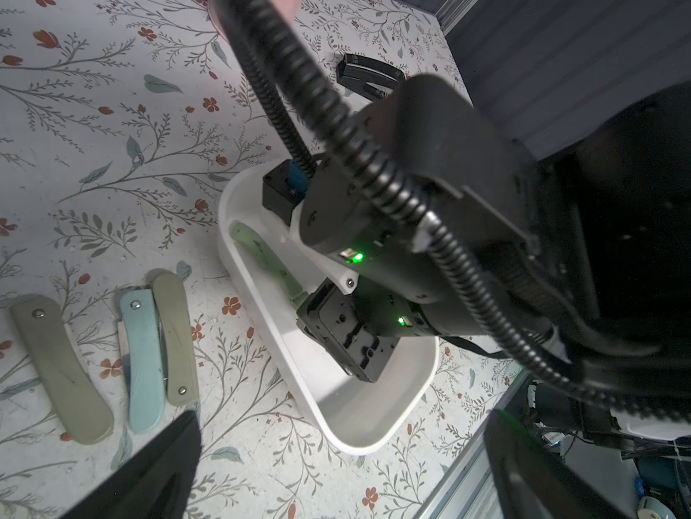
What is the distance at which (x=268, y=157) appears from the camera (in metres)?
0.33

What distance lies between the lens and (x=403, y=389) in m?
0.30

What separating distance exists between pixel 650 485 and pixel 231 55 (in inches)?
42.16

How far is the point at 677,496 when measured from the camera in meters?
0.60

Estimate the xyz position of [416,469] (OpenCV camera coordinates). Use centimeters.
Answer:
(8.2, 22.5, 33.5)

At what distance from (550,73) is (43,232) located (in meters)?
0.85

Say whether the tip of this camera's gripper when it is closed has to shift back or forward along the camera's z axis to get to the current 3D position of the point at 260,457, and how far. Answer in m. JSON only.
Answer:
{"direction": "forward", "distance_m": 0.153}

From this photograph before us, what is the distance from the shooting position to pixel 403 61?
557mm

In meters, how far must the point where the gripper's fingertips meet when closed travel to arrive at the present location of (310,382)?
0.20

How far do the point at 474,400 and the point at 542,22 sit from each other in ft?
2.36

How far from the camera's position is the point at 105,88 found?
25.4cm

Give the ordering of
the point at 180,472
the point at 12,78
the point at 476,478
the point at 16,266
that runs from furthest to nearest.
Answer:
1. the point at 476,478
2. the point at 12,78
3. the point at 16,266
4. the point at 180,472

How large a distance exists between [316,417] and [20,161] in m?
0.28

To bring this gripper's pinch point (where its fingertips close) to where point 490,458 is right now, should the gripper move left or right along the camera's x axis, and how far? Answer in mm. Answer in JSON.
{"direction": "right", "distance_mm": 47}

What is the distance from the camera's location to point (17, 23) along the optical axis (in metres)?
0.23

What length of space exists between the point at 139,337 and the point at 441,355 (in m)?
0.35

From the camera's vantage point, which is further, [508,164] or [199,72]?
[199,72]

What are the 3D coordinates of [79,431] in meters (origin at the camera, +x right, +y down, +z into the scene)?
(-0.176, 0.106, 0.189)

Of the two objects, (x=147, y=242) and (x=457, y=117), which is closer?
(x=457, y=117)

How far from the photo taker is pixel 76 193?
224 mm

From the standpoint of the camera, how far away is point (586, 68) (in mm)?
578

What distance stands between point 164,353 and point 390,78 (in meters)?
0.44

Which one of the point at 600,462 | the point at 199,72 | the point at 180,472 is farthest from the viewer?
the point at 600,462

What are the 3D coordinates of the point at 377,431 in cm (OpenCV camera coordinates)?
(2.8, 14.0, 25.3)

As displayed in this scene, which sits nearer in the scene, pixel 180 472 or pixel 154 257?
pixel 180 472

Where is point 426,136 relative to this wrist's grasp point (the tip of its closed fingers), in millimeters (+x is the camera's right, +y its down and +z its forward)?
(24, -82, -14)

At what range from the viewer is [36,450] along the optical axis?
7.07 inches
